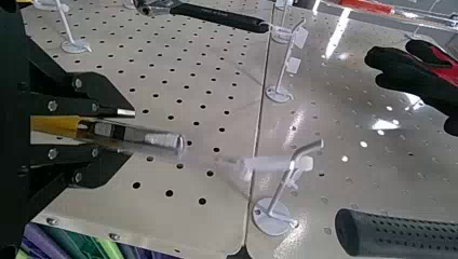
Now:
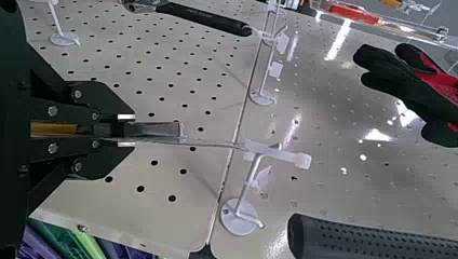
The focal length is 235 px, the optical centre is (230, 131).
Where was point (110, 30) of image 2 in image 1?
[119, 35]
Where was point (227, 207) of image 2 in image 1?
[259, 208]
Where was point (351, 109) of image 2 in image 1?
[368, 101]
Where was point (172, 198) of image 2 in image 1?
[202, 200]
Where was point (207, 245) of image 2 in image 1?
[244, 247]
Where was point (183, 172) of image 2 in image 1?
[209, 174]
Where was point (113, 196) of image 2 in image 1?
[143, 202]
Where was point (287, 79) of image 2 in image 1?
[301, 74]
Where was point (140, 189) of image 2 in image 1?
[169, 193]
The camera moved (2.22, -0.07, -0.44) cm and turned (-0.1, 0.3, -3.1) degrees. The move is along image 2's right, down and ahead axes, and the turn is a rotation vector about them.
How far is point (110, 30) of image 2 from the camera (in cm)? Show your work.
Match in image 1: (119, 35)
Lens distortion: small
Without the rotation = (119, 35) rotated by (0.1, -0.3, 3.1) degrees = (123, 28)
Shift in x = 123 - 110 = 13 px
Pixels from centre = 123 - 230 = -107 px
Depth = (focal length * move right - pixels from centre * move ahead) / shift = (235 * 2.22 - (-107) * (-0.44)) / 13 = (521.7 - 47.08) / 13 = 474.62 / 13 = 36.5 cm
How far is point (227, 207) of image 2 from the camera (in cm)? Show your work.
Match in image 1: (259, 208)
Lens distortion: small
Without the rotation = (259, 208) rotated by (0.1, -0.3, 3.1) degrees = (254, 209)
Shift in x = 254 - 227 = 27 px
Pixels from centre = 254 - 230 = 24 px
Depth = (focal length * move right - pixels from centre * move ahead) / shift = (235 * 2.22 - 24 * (-0.44)) / 27 = (521.7 - (-10.56)) / 27 = 532.26 / 27 = 19.7 cm
